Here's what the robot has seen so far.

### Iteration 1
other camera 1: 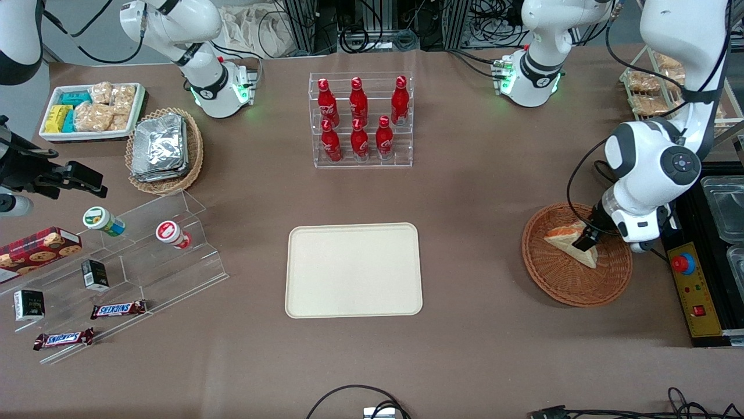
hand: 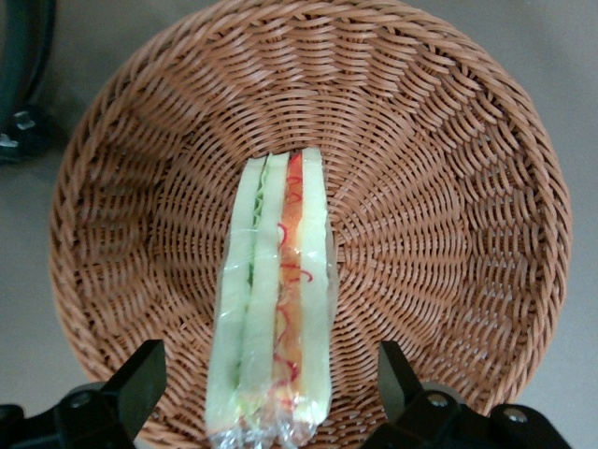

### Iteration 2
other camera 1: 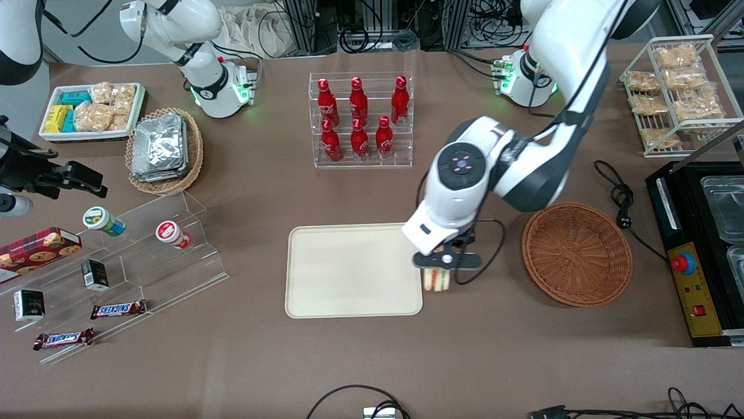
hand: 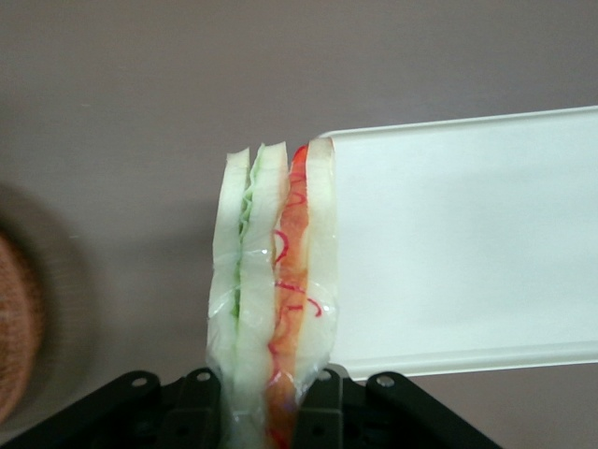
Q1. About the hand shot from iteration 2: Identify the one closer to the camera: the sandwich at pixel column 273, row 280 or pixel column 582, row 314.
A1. Should be the sandwich at pixel column 273, row 280.

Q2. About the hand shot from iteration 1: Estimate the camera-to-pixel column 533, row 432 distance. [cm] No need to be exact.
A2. I'd estimate 9 centimeters.

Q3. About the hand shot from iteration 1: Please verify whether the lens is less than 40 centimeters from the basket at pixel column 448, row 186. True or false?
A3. True.

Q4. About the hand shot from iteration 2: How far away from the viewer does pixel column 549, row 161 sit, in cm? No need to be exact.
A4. Estimated at 37 centimeters.

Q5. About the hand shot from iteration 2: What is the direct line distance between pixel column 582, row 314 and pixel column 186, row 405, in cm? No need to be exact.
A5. Straight line: 44 centimeters.

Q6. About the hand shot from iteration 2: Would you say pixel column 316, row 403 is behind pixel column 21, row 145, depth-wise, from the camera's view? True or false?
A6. False.

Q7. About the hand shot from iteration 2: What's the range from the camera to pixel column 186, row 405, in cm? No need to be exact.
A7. It's roughly 10 centimeters from the lens.

